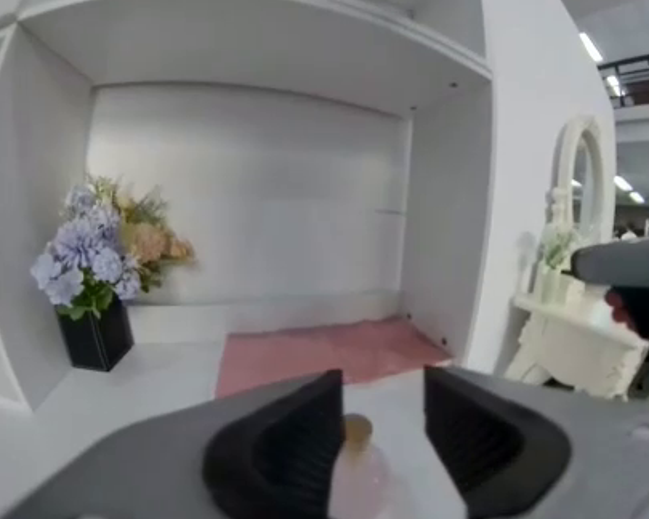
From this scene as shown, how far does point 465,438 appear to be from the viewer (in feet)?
0.19

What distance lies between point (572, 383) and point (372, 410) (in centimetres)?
73.4

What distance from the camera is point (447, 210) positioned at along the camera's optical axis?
1.295 feet

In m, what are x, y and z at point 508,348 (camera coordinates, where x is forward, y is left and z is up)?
(0.765, -0.723, -0.370)

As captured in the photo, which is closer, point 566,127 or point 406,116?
point 406,116

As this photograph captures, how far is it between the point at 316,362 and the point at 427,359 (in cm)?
19.3

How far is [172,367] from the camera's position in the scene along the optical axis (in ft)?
1.21

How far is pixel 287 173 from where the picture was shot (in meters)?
0.46

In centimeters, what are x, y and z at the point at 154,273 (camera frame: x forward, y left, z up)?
(39.3, 29.7, -2.4)

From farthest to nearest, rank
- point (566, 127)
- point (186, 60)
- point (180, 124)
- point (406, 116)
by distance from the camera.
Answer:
point (566, 127) > point (406, 116) > point (180, 124) > point (186, 60)

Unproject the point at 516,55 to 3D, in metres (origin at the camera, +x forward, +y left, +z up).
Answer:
(0.516, -0.636, 0.729)

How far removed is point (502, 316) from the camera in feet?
2.33

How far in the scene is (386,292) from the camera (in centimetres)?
54.9

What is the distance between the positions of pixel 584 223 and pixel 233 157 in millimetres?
1561

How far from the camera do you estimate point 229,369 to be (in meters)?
0.36

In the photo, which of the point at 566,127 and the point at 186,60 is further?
the point at 566,127

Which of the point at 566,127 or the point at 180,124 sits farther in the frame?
the point at 566,127

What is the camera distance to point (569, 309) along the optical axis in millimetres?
535

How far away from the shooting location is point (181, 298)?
1.492 feet

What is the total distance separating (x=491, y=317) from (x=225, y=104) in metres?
0.94

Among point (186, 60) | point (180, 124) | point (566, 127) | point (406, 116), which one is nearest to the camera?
point (186, 60)

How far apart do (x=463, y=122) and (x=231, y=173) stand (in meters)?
0.43

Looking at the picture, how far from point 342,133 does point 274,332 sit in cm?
42.9
